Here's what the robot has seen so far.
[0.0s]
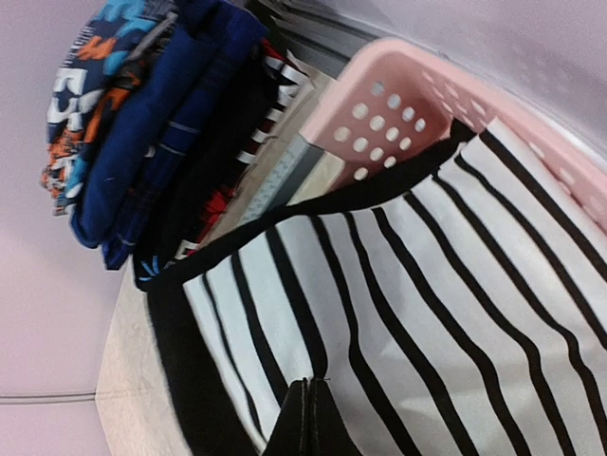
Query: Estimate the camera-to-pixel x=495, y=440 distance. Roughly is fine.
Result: ~0.08 m
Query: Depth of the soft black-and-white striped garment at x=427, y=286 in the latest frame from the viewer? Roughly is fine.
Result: ~0.12 m
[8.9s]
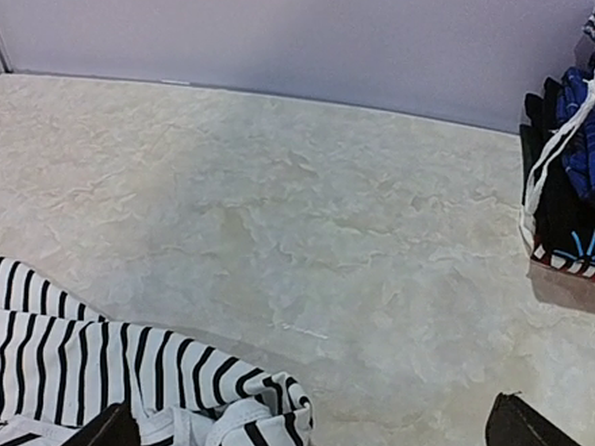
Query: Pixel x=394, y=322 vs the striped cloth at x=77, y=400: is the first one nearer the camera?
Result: no
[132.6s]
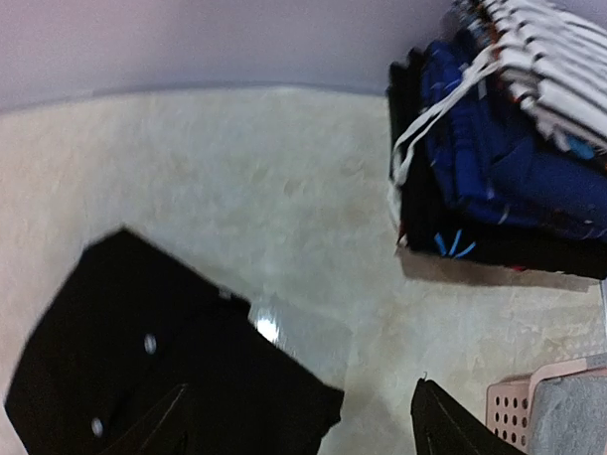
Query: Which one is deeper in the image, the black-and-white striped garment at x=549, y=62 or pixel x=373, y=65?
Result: pixel x=373, y=65
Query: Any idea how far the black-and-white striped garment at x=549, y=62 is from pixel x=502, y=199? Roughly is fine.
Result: ~0.10 m
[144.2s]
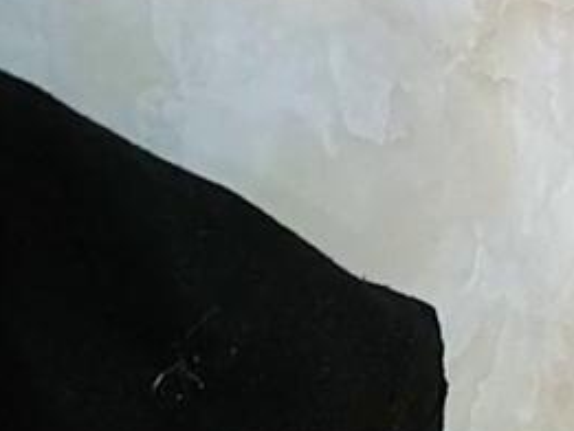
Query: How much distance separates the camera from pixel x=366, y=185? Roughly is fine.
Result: ~0.15 m
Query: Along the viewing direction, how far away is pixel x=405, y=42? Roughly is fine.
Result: ~0.15 m
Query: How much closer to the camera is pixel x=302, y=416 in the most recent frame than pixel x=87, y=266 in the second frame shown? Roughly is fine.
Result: 0.25 m
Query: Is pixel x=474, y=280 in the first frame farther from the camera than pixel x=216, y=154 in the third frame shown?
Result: no
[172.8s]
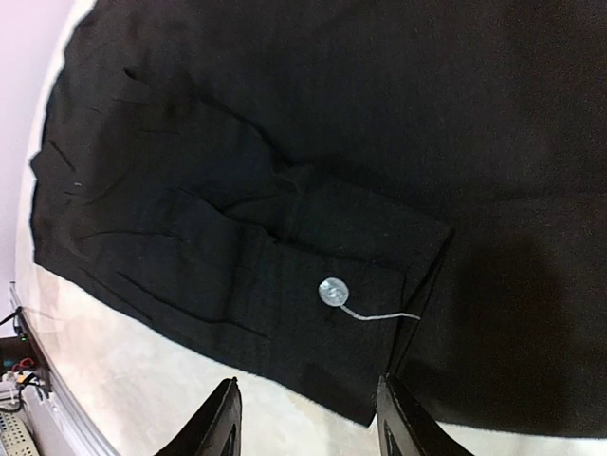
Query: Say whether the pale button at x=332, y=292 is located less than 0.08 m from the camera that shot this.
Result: no
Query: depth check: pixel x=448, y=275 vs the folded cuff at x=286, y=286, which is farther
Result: the folded cuff at x=286, y=286
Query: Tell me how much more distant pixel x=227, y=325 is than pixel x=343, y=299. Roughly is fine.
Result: ~0.03 m
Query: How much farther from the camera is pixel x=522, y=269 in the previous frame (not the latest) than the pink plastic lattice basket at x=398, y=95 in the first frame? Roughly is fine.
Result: 0.03 m
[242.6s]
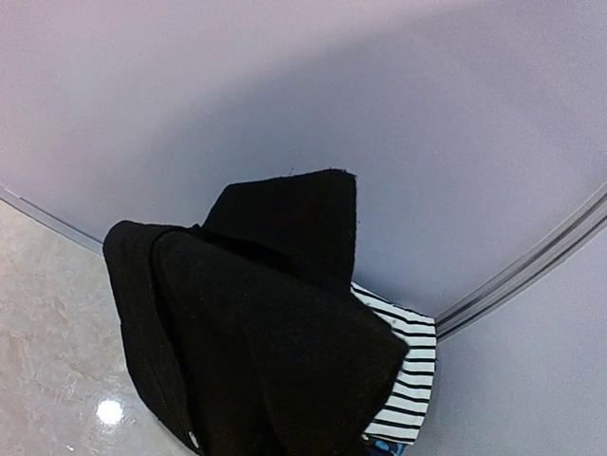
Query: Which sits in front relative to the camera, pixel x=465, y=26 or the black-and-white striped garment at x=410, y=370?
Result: pixel x=465, y=26
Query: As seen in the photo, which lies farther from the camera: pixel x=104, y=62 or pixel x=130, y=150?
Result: pixel x=130, y=150
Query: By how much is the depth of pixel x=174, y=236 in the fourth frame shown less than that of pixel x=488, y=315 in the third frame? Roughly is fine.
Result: 0.17 m
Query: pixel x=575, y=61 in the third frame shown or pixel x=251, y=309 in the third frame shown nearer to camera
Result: pixel x=575, y=61 in the third frame shown
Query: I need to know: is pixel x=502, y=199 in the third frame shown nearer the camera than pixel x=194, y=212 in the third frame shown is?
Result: yes
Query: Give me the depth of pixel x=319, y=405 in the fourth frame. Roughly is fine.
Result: ~0.14 m
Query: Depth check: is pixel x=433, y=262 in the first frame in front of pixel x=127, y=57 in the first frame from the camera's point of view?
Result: yes
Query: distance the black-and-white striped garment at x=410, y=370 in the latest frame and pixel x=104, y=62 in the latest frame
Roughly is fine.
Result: ~0.51 m
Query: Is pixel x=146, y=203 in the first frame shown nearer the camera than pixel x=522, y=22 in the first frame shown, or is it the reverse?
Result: pixel x=522, y=22 in the first frame shown
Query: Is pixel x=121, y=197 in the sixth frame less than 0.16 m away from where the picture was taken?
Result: no
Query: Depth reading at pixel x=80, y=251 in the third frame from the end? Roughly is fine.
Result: ~0.11 m
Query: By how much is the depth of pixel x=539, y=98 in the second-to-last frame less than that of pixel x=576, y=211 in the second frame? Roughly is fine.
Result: 0.20 m
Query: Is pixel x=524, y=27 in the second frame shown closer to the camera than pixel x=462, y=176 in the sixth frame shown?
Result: no
